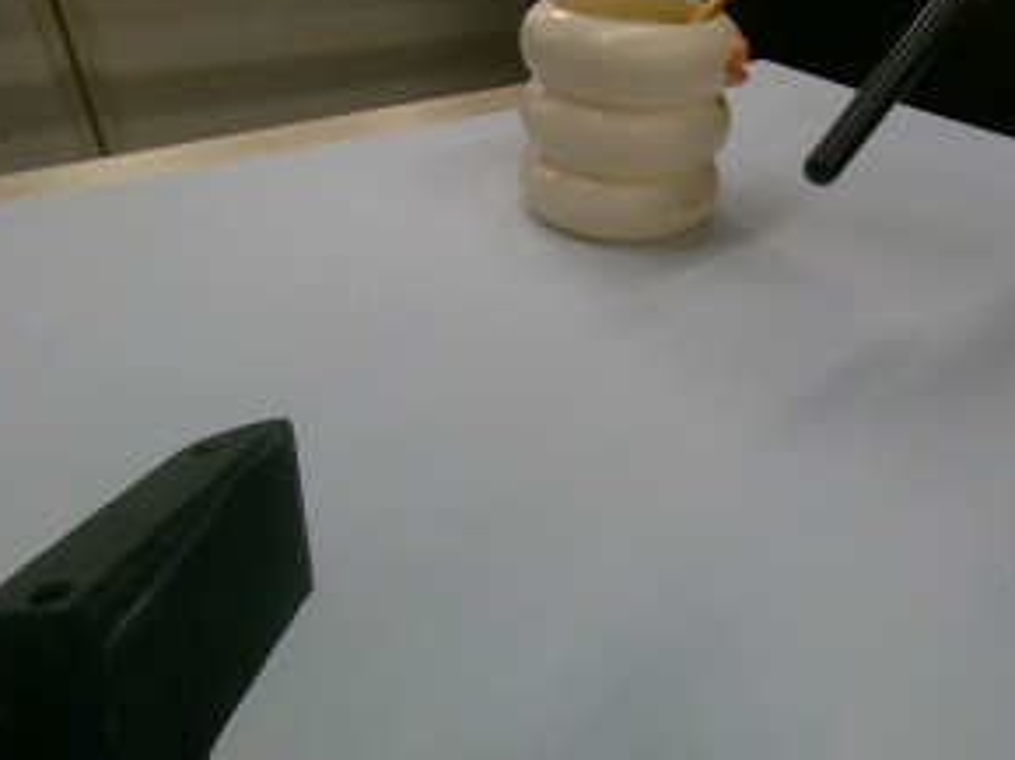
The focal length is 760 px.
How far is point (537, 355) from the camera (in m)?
0.293
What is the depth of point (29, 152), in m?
1.234
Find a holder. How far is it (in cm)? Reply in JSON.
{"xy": [628, 120], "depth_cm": 33.4}
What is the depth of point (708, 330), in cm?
31.5
